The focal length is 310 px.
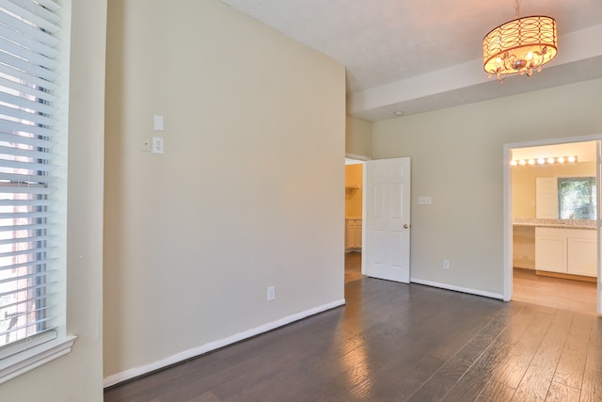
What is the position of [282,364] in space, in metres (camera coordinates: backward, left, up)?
(-2.32, 0.14, -1.24)

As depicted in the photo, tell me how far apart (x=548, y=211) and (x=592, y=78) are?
282 centimetres

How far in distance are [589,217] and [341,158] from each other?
4.49 metres

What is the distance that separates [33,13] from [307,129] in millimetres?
2262

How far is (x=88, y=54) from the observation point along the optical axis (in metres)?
1.65

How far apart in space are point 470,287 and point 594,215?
2736mm

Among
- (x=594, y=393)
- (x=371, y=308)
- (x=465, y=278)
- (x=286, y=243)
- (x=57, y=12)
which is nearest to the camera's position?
(x=57, y=12)

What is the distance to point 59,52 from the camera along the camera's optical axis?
5.13 feet

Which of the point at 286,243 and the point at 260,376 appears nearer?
the point at 260,376

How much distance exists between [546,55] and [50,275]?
3.37 metres

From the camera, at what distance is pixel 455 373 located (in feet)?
7.25

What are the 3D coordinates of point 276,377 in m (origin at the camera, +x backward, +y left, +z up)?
(-2.14, 0.17, -1.24)

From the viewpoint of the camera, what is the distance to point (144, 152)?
213cm

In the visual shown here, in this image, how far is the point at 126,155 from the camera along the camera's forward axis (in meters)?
2.05

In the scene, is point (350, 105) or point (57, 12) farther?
point (350, 105)

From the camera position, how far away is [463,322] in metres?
3.18

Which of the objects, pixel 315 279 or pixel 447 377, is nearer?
pixel 447 377

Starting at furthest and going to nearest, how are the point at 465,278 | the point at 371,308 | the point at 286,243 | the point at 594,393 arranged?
the point at 465,278
the point at 371,308
the point at 286,243
the point at 594,393

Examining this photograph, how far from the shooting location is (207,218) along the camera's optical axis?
2.45 metres

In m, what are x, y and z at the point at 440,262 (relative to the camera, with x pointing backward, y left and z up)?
(-4.51, -2.06, -0.90)

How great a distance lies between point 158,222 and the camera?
7.19 ft

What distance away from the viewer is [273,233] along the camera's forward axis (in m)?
2.94

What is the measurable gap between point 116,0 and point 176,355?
251 cm
